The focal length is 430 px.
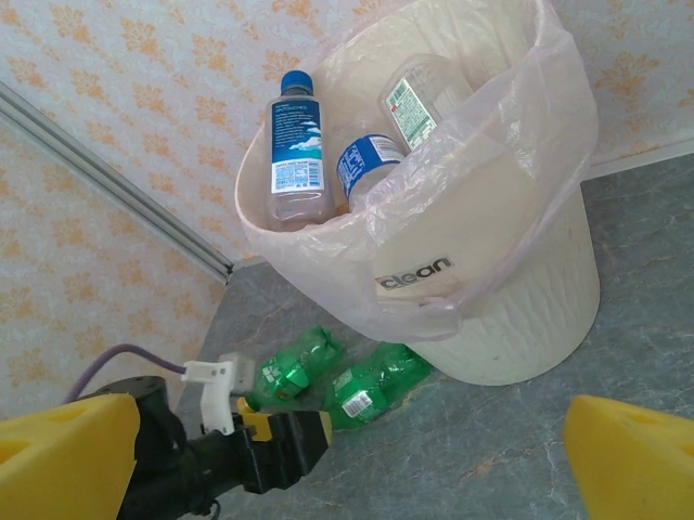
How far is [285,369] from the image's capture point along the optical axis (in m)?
0.56

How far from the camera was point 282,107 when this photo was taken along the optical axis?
0.35 meters

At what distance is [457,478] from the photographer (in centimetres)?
41.1

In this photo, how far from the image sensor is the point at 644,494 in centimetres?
7.0

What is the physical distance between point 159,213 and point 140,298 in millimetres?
168

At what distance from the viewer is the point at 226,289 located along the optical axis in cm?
86.7

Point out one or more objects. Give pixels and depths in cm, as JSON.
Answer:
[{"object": "thin pinkish liner", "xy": [477, 163], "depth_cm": 20.0}]

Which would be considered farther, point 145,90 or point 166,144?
point 166,144

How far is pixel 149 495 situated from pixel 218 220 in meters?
0.57

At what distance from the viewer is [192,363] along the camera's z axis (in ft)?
1.42

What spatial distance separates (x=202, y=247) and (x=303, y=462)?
0.61m

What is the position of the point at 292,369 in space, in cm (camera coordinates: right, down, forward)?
(-7.8, 14.9, 55.5)

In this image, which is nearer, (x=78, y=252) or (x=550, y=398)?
(x=550, y=398)

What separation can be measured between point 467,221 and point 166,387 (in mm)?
284

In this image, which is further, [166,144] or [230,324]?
[230,324]

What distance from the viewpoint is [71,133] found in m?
0.71

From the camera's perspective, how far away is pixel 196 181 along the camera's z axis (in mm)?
753

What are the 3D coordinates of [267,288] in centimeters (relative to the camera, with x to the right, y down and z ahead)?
(-15.5, 6.0, 78.4)
